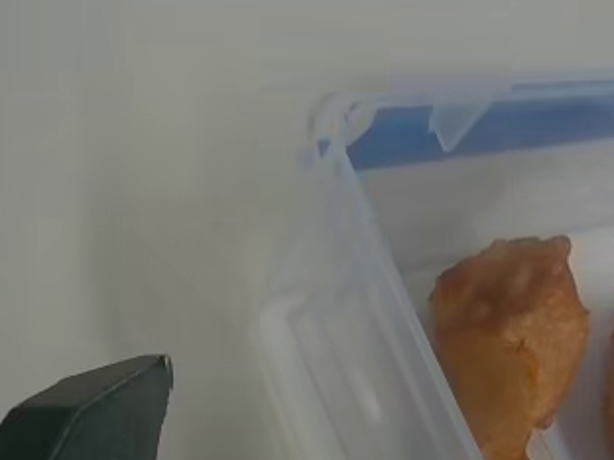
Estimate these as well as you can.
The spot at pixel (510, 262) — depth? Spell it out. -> eighteen centimetres
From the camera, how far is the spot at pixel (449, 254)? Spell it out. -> twenty-one centimetres
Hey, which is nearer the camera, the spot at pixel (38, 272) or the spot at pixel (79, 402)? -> the spot at pixel (79, 402)
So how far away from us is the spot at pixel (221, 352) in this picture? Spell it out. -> seventeen centimetres
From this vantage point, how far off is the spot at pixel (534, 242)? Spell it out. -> nineteen centimetres
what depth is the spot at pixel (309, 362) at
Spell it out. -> seventeen centimetres
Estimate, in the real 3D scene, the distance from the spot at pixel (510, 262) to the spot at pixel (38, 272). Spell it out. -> ten centimetres
